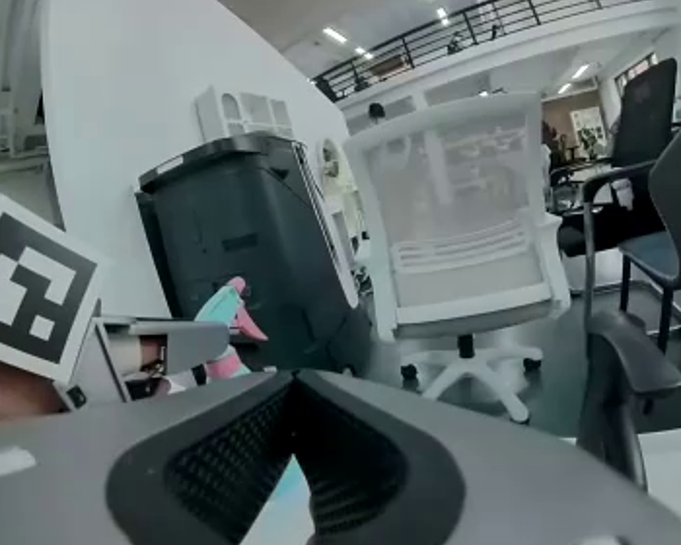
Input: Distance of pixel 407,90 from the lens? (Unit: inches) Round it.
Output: 175 inches.
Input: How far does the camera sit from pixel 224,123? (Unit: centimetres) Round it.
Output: 200 centimetres.
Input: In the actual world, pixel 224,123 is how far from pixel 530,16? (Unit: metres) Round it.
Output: 4.83 metres.
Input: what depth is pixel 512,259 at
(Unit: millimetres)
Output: 685 millimetres.
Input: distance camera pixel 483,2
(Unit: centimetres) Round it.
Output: 348 centimetres.
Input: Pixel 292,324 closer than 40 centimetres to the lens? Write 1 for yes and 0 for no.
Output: 0
